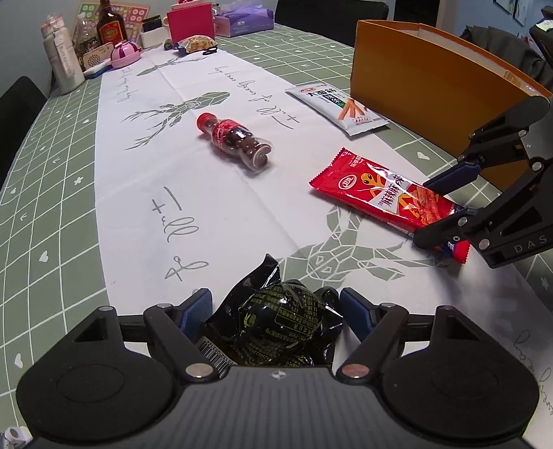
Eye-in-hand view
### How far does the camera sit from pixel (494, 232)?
0.108m

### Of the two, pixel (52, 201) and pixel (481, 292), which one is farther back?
pixel (52, 201)

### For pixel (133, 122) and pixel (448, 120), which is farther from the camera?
pixel (133, 122)

